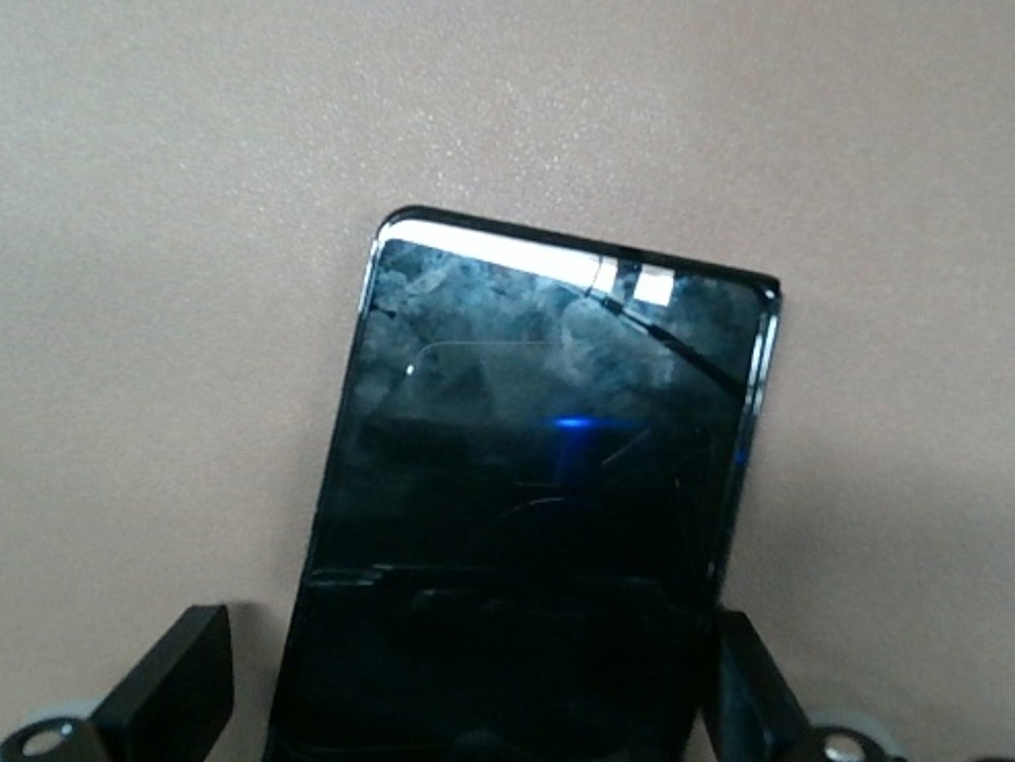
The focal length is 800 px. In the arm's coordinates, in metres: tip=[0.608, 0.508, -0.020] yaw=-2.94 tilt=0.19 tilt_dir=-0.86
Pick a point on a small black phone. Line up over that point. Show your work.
Small black phone: at (554, 390)
Where the gripper would land: (473, 631)
Error right in the picture: about 0.019 m
Error up in the picture: about 0.049 m
Picture right, in the arm's axes = (cos(yaw), sin(yaw)) = (cos(-2.94), sin(-2.94)) = (-0.980, -0.200)
Picture up, in the arm's axes = (-sin(yaw), cos(yaw)) = (0.200, -0.980)
Move = error right * picture right + error up * picture up = 0.019 * (-0.980, -0.200) + 0.049 * (0.200, -0.980) = (-0.009, -0.052) m
Goal = tip + move = (0.608, 0.508) + (-0.009, -0.052) = (0.599, 0.456) m
Length of the move = sqrt((-0.009)^2 + (-0.052)^2) = 0.053 m
Lined up to begin with (within 0.02 m)? 0.053 >= 0.02, so no
